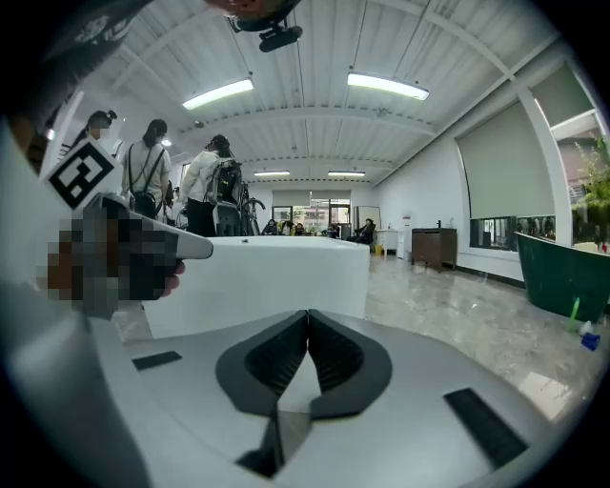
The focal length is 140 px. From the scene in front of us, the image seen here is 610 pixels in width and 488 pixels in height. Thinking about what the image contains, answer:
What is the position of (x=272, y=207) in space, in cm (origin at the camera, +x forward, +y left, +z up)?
(502.6, 119.8, 115.9)

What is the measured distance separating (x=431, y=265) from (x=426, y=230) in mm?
693

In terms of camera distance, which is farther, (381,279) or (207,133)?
(207,133)

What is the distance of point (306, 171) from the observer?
14.784 ft

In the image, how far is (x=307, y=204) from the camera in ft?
15.910

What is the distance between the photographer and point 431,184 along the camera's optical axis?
2452 mm

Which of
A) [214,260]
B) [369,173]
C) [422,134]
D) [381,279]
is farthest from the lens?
[369,173]

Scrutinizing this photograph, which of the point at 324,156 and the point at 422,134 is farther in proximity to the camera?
the point at 324,156

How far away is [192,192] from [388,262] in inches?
136.88

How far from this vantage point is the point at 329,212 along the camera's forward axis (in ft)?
15.684

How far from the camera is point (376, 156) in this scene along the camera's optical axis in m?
3.510

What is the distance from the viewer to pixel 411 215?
124.60 inches

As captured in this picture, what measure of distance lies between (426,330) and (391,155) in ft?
13.947

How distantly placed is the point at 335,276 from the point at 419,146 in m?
3.932

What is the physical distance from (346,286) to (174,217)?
340.8cm

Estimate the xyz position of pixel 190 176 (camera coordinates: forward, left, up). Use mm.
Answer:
(949, 953, 519)

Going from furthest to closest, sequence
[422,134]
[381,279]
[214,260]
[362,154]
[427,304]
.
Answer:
[362,154]
[422,134]
[381,279]
[427,304]
[214,260]

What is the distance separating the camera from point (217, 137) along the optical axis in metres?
1.063

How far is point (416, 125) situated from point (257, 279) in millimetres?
3491

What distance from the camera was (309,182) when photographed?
15.682 ft

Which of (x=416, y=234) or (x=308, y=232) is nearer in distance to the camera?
(x=416, y=234)

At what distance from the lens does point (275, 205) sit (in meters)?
4.947

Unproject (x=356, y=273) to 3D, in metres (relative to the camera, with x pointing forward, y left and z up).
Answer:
(0.307, -0.114, -0.074)
